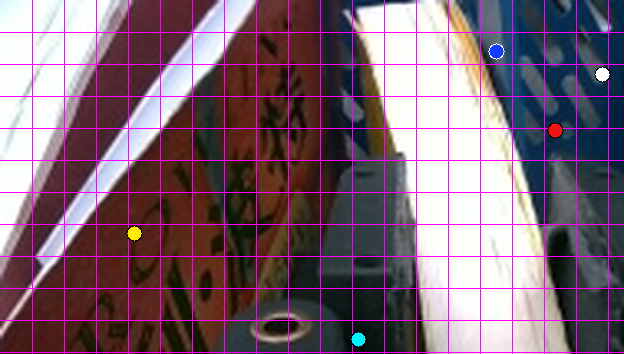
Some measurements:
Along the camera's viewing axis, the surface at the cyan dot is 7.8 cm out.
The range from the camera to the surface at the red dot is 23.5 cm.
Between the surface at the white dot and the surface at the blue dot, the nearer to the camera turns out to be the surface at the blue dot.
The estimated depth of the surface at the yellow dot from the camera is 9.6 cm.
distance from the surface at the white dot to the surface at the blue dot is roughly 13.6 cm
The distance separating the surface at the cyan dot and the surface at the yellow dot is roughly 3.4 cm.
